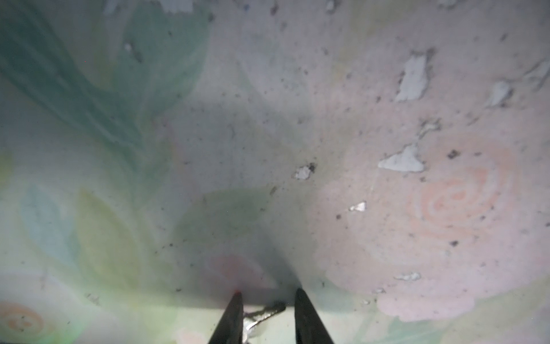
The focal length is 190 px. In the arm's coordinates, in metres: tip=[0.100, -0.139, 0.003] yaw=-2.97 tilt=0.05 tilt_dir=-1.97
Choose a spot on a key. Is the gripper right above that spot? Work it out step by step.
Key: pixel (263, 314)
Spot straight below the gripper: (265, 297)
Gap right in the image: about -0.001 m
Gap up in the image: about -0.011 m
Image right, in the arm's axes = (cos(yaw), sin(yaw)) = (cos(-2.97), sin(-2.97)) = (-0.985, -0.171)
Image up, in the arm's axes = (-sin(yaw), cos(yaw)) = (0.171, -0.985)
Move = gap right * image right + gap up * image up = -0.001 * (-0.985, -0.171) + (-0.011) * (0.171, -0.985) = (-0.001, 0.011) m
Target = tip + move = (0.100, -0.139) + (-0.001, 0.011) = (0.099, -0.128) m
Distance to move = sqrt((-0.001)^2 + 0.011^2) = 0.011 m
Lined up (within 0.02 m)? 0.011 < 0.02, so yes
